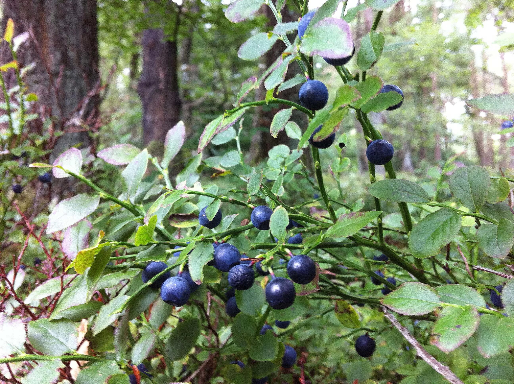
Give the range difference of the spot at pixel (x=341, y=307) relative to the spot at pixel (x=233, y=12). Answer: 2.2 cm.
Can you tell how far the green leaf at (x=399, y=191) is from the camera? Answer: 12.0 cm.
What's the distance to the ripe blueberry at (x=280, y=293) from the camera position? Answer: 11.6 cm.
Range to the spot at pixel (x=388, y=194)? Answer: 11.8 cm.
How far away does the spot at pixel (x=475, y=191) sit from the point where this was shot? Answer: 11.8 cm.
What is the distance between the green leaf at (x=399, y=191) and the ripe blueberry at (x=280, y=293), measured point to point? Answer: 4.5 cm.
